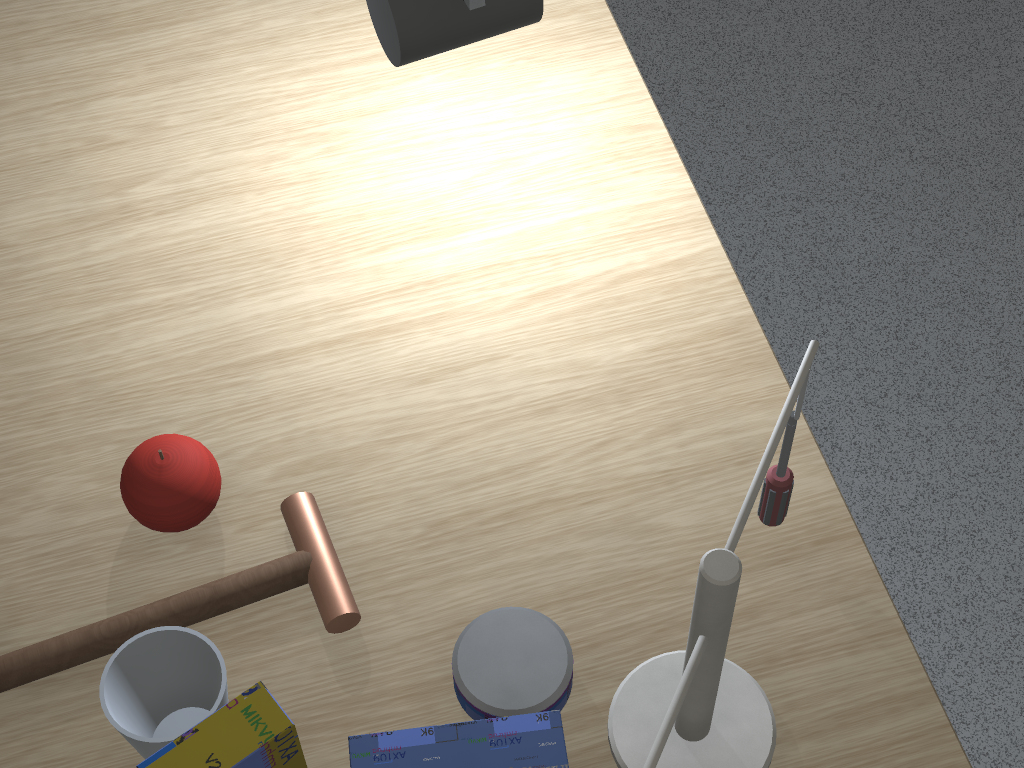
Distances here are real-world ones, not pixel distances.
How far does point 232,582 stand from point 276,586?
32mm

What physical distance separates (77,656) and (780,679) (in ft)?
1.642

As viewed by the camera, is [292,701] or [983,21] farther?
[983,21]

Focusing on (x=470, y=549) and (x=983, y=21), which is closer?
(x=470, y=549)

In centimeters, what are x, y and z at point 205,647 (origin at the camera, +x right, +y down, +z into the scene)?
(-20.4, 17.5, 109.7)

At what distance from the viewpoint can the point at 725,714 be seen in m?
1.146

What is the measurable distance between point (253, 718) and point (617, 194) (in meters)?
0.638

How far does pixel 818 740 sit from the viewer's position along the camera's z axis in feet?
3.770

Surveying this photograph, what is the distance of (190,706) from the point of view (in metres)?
1.166

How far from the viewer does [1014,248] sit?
261.5cm

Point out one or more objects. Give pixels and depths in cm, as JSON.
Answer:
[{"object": "hammer", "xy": [206, 601], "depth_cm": 119.2}, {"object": "can", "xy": [512, 664], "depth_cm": 114.8}]

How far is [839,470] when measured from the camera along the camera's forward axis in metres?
2.380

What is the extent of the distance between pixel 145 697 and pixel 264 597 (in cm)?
11.9

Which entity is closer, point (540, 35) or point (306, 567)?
point (306, 567)

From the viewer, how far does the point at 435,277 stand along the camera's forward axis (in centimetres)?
139.4

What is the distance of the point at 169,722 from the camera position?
1160 mm

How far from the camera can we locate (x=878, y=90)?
111.08 inches

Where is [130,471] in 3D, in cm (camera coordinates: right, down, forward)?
(-28.1, 6.4, 121.4)
